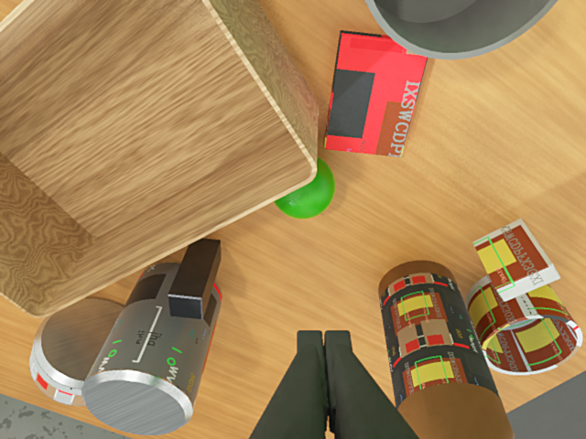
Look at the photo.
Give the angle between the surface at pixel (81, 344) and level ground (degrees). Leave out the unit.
90

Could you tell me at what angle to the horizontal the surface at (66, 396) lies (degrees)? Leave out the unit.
1

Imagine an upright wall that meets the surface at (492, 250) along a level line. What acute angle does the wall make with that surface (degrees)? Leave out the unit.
0

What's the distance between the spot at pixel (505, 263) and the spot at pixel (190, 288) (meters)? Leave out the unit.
0.215

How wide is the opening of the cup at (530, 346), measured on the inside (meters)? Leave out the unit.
0.063

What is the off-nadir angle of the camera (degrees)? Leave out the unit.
35

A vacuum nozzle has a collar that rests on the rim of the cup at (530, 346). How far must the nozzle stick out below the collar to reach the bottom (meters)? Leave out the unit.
0.045

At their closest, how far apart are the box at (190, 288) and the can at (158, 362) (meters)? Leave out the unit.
0.006

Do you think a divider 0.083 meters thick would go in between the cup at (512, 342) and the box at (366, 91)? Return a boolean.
true

